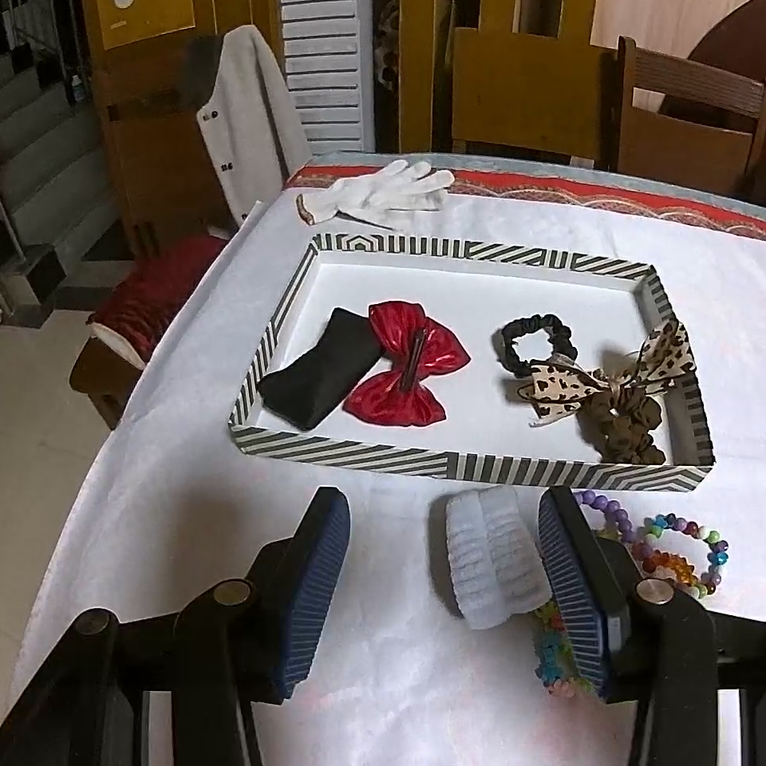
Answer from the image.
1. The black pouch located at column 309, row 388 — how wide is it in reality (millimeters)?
43 millimeters
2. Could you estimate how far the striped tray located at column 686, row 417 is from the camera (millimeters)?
343 millimeters
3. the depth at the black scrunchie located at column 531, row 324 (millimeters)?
416 millimeters
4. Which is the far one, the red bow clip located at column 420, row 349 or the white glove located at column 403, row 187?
The white glove
